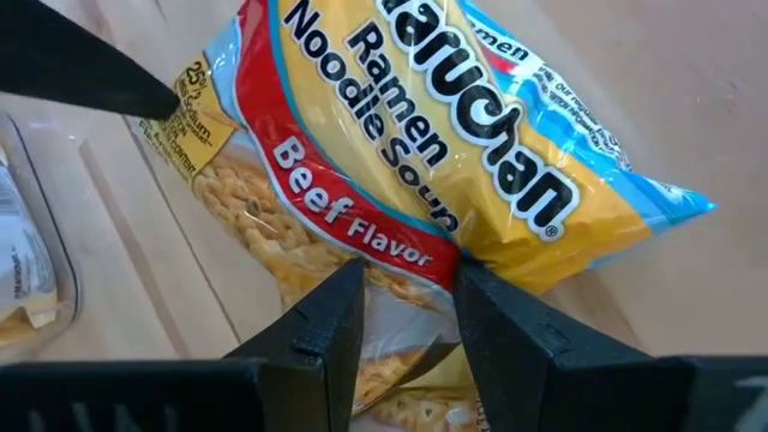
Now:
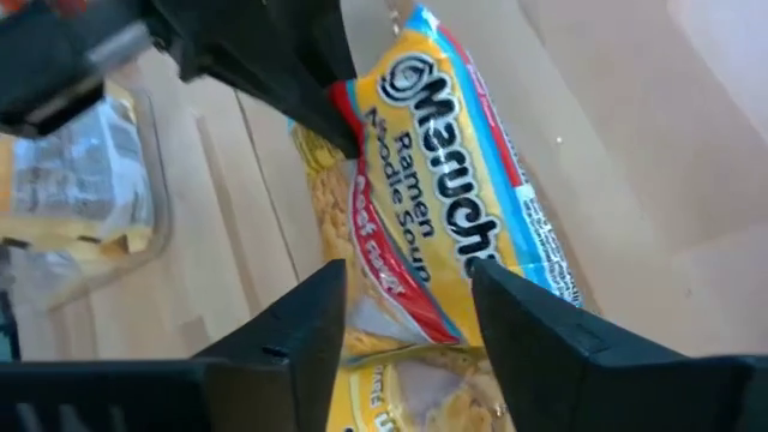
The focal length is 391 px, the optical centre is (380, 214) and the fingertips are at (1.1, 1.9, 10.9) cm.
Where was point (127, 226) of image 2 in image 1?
[17, 300]
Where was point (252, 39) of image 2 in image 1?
out of view
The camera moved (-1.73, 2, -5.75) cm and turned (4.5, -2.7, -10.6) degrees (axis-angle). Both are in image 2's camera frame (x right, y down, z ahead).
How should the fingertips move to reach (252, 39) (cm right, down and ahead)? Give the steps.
In image 1: out of view, so can't triangulate
Depth ≈ 13.0 cm
Right of the camera = (x - centre x) · depth / focal length = (252 - 380) · 13.0 / 391 = -4.3 cm
Down from the camera = (y - centre y) · depth / focal length = (39 - 214) · 13.0 / 391 = -5.8 cm
Offset = (right, down, depth) - fingertips = (-4.3, -5.8, 13.0) - (1.1, 1.9, 10.9) = (-5.4, -7.7, 2.1) cm
Between the fingers? no
